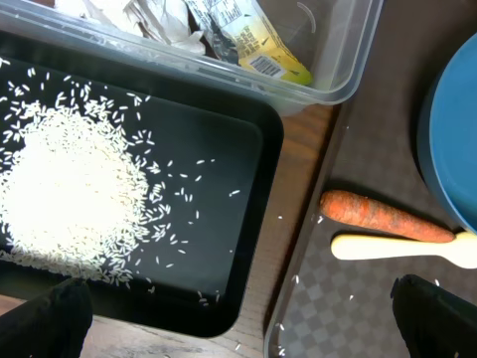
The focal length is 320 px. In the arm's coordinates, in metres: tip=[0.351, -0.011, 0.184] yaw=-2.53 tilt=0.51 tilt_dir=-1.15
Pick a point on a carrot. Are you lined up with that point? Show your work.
Carrot: at (349, 208)
Spot straight below the gripper: (216, 226)
Offset right in the image: about 0.109 m
Offset up in the image: about 0.019 m
Image right, in the arm's axes = (cos(yaw), sin(yaw)) = (cos(-2.53), sin(-2.53)) = (-0.819, -0.574)
Image up, in the arm's axes = (-sin(yaw), cos(yaw)) = (0.574, -0.819)
Move = offset right * image right + offset up * image up = 0.109 * (-0.819, -0.574) + 0.019 * (0.574, -0.819) = (-0.078, -0.078) m
Target = tip + move = (0.351, -0.011) + (-0.078, -0.078) = (0.273, -0.089) m
Length of the move = sqrt((-0.078)^2 + (-0.078)^2) = 0.110 m
Lined up (within 0.02 m)? 0.110 >= 0.02, so no
